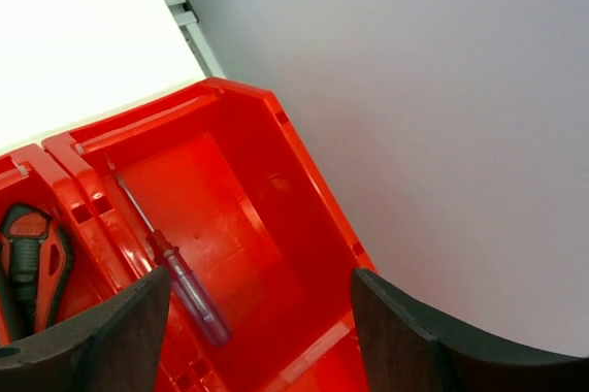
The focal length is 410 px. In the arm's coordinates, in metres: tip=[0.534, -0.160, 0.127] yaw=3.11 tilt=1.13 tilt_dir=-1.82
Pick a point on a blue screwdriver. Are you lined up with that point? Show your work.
Blue screwdriver: pixel (184, 290)
Going straight down, the gripper lands at: (180, 294)
Offset right in the image ≈ 0.003 m
Offset up in the image ≈ 0.003 m
Image right, in the arm's axes = (cos(yaw), sin(yaw)) = (cos(3.11), sin(3.11)) = (-1.000, 0.032)
Image up, in the arm's axes = (-sin(yaw), cos(yaw)) = (-0.032, -1.000)
Move = offset right × image right + offset up × image up = 0.003 × (-1.000, 0.032) + 0.003 × (-0.032, -1.000) = (-0.003, -0.003) m
Target = tip + move = (0.534, -0.160) + (-0.003, -0.003) = (0.531, -0.163) m
Length of the move = √((-0.003)² + (-0.003)²) = 0.004 m
Lined up (within 0.02 m)? 0.004 < 0.02, so yes
